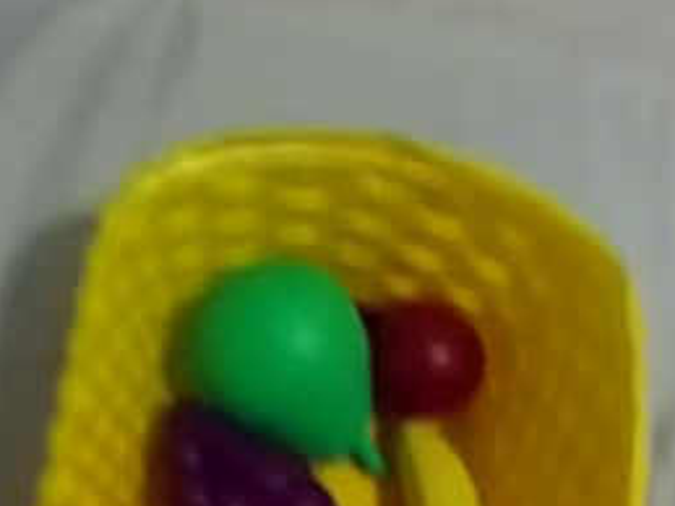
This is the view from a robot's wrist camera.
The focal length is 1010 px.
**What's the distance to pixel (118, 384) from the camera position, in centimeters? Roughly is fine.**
Looks like 35 centimeters.

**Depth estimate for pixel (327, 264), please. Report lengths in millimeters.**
It's about 409 millimeters away.

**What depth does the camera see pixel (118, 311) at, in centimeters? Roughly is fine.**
35 centimeters.

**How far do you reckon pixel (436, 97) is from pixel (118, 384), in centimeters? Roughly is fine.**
Estimated: 24 centimeters.

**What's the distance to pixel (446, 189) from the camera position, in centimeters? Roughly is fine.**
Pixel (446, 189) sits about 39 centimeters away.

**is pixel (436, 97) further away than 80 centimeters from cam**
nope

